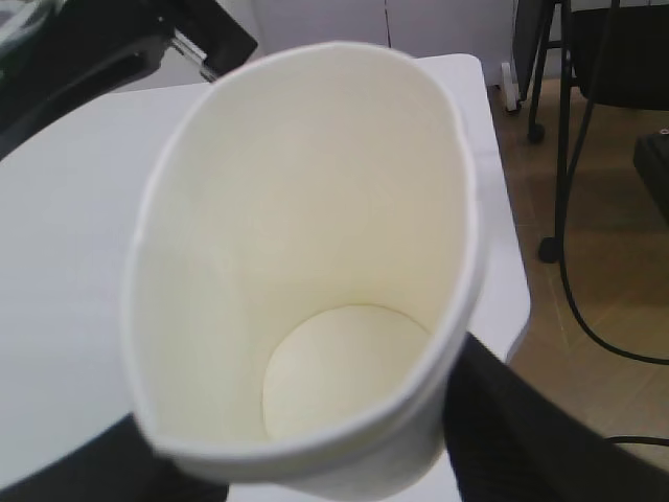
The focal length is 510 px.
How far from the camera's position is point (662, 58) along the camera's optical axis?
1.217 m

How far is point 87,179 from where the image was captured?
0.551 meters

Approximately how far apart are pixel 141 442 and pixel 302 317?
82 millimetres

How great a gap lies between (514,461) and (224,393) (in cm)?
5.3

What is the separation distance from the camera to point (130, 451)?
7.3cm

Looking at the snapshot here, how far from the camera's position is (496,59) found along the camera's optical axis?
7.077ft

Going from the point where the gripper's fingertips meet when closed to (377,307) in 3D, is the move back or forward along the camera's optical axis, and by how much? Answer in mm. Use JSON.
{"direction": "forward", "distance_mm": 38}

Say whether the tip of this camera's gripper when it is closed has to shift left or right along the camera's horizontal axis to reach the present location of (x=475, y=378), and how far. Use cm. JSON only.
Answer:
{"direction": "right", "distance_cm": 2.3}

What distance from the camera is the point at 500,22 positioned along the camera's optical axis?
2044 mm

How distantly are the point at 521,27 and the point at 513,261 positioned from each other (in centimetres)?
136.7

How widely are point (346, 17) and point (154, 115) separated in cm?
160.8

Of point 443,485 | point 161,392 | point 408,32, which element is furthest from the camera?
point 408,32

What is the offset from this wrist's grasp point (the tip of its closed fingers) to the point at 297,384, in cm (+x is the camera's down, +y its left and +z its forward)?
(0.7, 1.3, 2.5)

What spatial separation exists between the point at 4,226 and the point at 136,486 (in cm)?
53.4

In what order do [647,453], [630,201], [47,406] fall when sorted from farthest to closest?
[630,201] > [647,453] > [47,406]

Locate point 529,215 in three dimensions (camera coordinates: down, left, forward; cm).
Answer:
(-5.7, -62.2, 165.0)

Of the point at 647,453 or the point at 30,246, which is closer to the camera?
the point at 30,246

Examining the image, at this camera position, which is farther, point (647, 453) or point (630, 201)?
point (630, 201)

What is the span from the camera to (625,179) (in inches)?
66.52

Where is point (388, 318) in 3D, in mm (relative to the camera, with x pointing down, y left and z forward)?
(26, -16, 156)

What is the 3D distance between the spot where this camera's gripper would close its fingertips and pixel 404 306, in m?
0.039

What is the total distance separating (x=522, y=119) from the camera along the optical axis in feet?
6.781

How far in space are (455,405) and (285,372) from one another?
0.056 metres

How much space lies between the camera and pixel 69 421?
12.63 inches

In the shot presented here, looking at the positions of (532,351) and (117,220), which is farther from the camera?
(532,351)

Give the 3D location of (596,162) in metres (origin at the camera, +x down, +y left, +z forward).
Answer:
(-0.245, -0.898, 1.781)

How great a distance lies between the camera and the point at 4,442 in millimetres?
317
